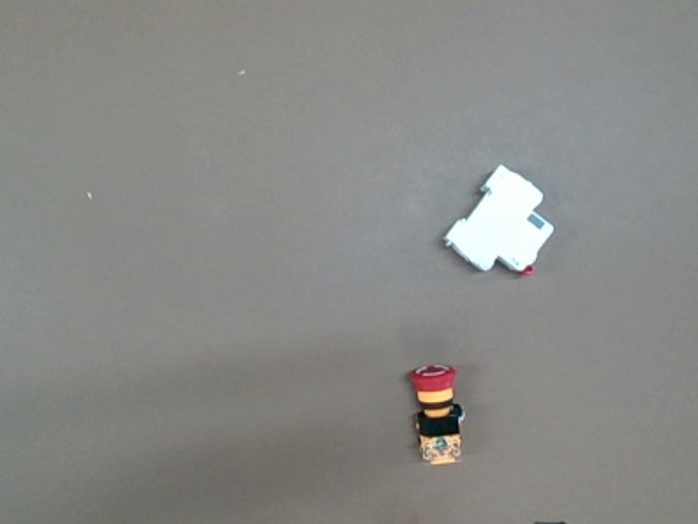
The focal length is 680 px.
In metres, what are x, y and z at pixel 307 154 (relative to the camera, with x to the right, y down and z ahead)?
(-0.035, -0.091, 0.587)

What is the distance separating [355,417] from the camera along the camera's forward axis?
0.584 m

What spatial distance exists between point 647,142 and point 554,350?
194 mm

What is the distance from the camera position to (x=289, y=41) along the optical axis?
0.587 metres

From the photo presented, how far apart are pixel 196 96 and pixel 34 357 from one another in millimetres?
266

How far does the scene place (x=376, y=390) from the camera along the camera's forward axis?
22.97 inches

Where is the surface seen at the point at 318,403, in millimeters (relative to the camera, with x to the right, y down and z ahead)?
(-26, 122, 586)

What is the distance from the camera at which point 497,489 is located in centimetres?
57.8

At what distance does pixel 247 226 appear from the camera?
58.9cm

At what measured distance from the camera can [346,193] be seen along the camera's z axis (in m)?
0.585

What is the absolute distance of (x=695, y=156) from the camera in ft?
1.866

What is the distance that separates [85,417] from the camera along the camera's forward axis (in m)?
0.597

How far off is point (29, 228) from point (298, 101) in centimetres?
25.7

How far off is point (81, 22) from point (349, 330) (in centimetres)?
34.9

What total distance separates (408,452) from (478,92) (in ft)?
1.027

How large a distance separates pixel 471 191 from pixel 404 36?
143 mm

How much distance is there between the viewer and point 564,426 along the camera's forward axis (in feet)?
1.886

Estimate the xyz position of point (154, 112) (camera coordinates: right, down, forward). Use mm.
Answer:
(-165, -127, 593)
